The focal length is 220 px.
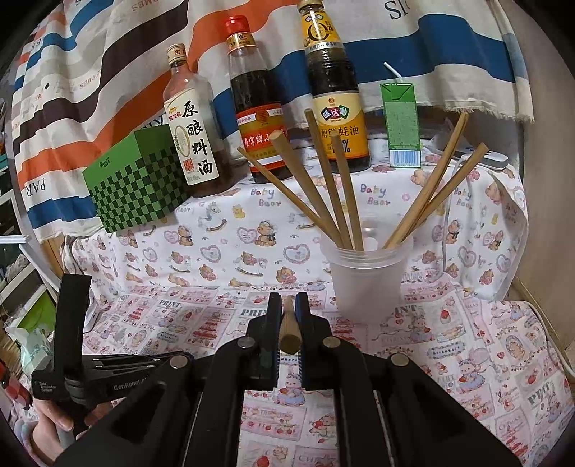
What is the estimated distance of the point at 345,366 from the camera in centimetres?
6.2

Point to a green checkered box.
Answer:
[138, 183]

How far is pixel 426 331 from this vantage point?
19.3 cm

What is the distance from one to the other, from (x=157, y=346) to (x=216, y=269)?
0.156 m

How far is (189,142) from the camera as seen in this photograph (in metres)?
0.267

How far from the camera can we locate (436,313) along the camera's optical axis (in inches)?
8.23

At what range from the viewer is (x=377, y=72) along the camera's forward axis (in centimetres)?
21.9

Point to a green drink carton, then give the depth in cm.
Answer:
(401, 125), 20.7 cm

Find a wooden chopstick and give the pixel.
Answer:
(288, 328)

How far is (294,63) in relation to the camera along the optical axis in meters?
0.218

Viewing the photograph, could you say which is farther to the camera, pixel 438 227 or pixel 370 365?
pixel 438 227

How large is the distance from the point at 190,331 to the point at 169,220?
0.551 ft

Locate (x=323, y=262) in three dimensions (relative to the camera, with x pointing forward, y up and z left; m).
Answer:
(0.305, -0.029, -0.050)

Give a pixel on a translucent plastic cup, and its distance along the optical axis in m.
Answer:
(366,276), 0.189 m

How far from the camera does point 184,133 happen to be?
0.854 ft

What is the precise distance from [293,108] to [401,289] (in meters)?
0.287

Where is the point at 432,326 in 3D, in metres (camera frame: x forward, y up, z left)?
(0.196, -0.095, -0.162)

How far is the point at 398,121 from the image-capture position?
8.12 inches

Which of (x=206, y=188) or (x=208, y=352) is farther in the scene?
(x=206, y=188)

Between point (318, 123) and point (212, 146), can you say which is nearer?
point (318, 123)

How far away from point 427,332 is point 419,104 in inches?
11.78
